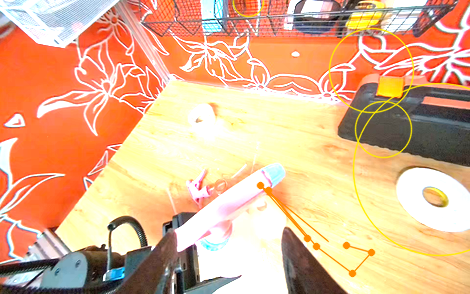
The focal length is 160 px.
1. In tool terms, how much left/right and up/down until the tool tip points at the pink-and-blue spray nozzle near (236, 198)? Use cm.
right by 0.4, up by 0.4
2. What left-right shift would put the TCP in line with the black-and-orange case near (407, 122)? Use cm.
right by 34.6
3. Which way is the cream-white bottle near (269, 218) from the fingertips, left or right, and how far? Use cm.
right by 7.2
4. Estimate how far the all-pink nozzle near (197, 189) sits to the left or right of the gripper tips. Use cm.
left by 10.1
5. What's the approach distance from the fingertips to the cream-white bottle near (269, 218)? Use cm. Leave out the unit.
15.4
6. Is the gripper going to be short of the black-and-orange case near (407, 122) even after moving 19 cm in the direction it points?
yes
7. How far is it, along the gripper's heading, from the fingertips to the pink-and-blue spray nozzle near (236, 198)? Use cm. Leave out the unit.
2.5
